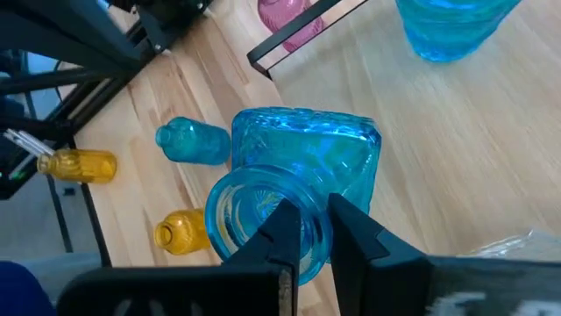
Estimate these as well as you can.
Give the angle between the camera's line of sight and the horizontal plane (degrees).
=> 64 degrees
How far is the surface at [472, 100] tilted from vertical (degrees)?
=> 90 degrees
